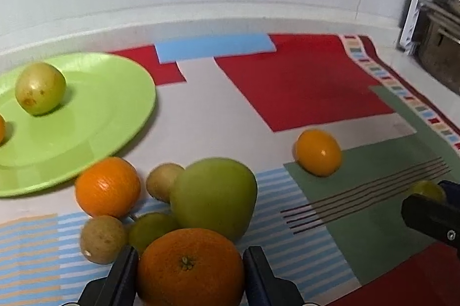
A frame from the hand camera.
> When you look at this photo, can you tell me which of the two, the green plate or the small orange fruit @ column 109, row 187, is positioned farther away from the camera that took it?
The green plate
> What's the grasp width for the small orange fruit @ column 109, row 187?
3.9 centimeters
